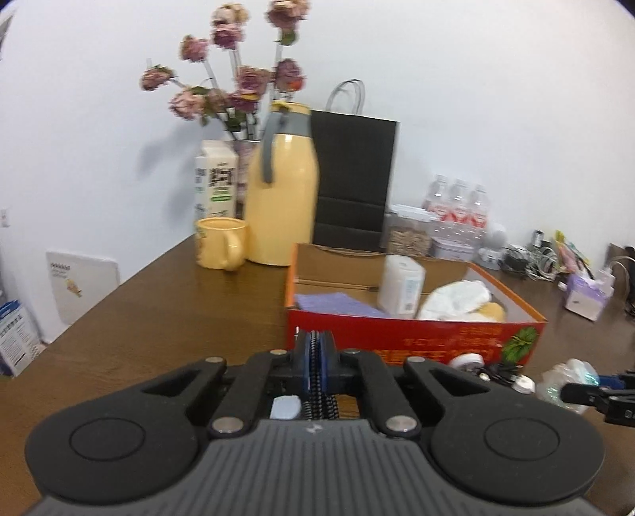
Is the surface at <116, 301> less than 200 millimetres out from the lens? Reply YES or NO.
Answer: NO
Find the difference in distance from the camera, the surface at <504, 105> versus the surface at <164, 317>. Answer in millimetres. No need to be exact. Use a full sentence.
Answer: The difference in camera distance, the surface at <504, 105> minus the surface at <164, 317>, is 317 millimetres.
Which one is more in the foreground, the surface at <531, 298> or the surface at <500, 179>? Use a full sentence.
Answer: Between the surface at <531, 298> and the surface at <500, 179>, the one that comes first in depth is the surface at <531, 298>.
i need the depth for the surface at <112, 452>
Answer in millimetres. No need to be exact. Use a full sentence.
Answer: The distance from the camera to the surface at <112, 452> is 41 millimetres.
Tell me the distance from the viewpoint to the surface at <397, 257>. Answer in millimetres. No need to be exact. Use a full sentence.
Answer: From the viewpoint of this photo, the surface at <397, 257> is 428 millimetres away.
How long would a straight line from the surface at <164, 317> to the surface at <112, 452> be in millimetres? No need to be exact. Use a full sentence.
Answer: The surface at <112, 452> lies at a distance from the surface at <164, 317> of about 353 millimetres.
